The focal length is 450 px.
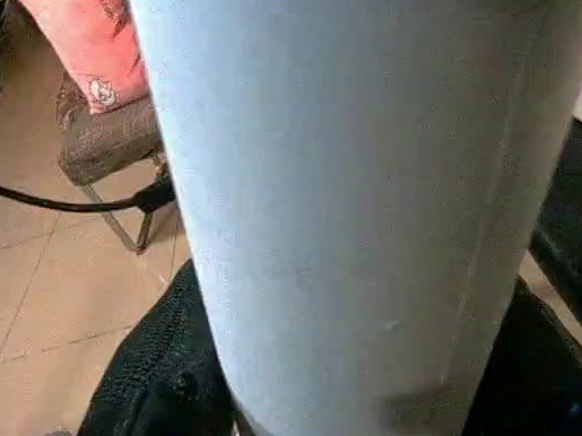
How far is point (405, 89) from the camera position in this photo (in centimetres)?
3.7

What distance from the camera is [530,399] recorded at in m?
0.065

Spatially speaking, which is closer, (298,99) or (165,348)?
(298,99)

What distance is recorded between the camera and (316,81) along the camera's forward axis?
0.038 m

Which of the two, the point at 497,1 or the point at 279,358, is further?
the point at 279,358

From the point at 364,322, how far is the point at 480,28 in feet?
0.107

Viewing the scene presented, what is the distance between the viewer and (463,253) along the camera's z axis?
0.048 metres

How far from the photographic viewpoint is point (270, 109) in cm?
4.0

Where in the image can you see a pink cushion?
(94, 36)

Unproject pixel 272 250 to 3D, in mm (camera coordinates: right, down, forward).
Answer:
(-2, 3, 48)

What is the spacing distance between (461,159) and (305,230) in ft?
0.055

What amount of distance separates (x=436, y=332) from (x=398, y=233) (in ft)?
0.055

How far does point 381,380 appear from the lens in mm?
57

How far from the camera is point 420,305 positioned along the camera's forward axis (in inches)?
1.99

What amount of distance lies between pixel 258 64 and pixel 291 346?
0.034m

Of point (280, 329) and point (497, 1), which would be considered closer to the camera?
point (497, 1)

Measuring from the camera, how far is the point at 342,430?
0.064m

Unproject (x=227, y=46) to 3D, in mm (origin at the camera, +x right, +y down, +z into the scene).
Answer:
(-5, -15, 38)
